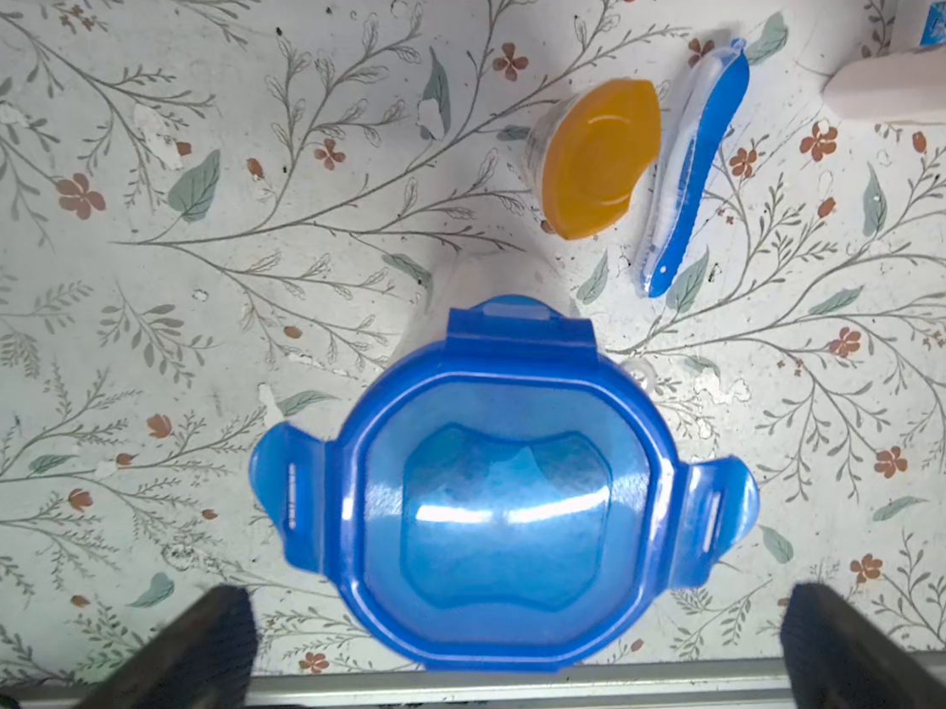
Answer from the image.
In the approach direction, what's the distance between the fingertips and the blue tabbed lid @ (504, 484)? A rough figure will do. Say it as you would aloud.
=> Three centimetres.
